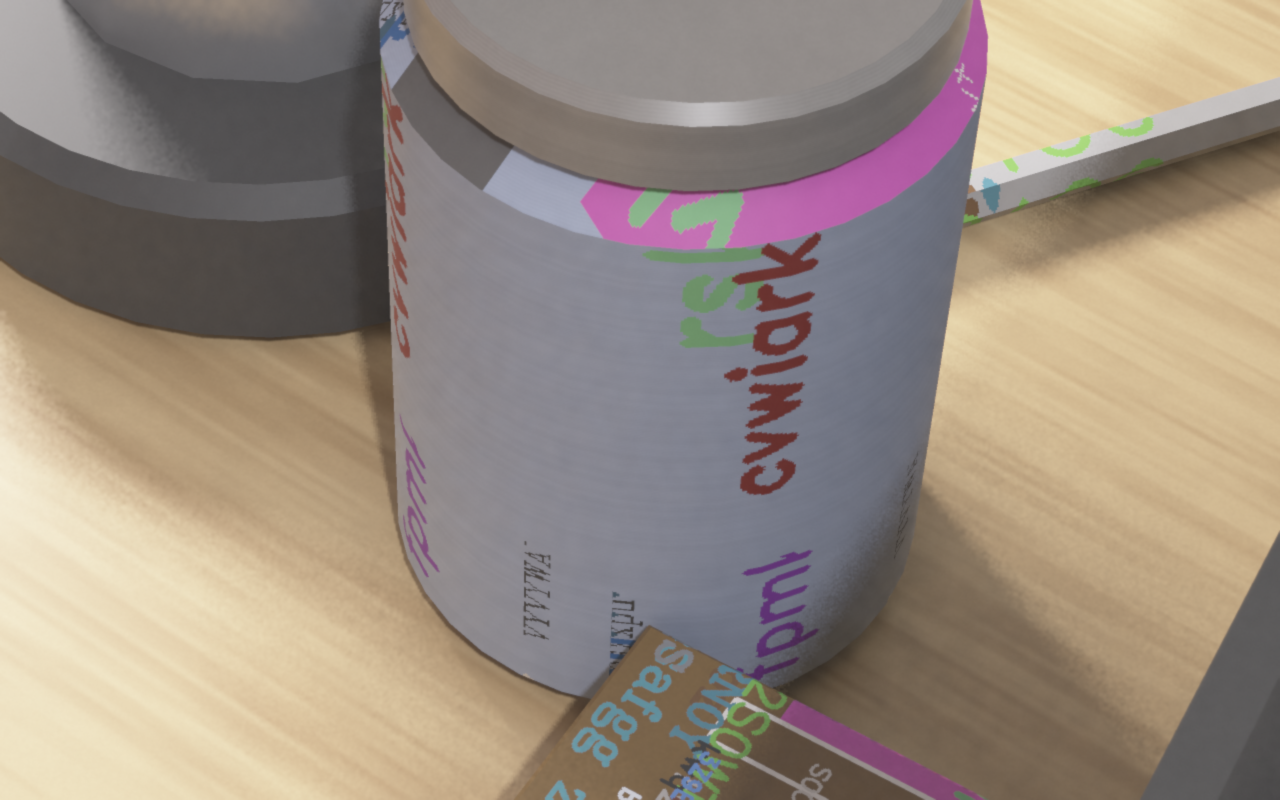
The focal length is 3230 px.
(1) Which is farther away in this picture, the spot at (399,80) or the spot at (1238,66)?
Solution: the spot at (1238,66)
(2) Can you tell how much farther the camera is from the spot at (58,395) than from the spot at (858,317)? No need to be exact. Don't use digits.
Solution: four inches
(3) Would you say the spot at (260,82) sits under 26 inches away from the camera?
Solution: yes
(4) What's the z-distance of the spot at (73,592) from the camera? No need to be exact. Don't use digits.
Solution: nineteen inches
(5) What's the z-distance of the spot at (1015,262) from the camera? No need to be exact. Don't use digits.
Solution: twenty-one inches
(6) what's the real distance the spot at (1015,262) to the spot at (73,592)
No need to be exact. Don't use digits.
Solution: seven inches
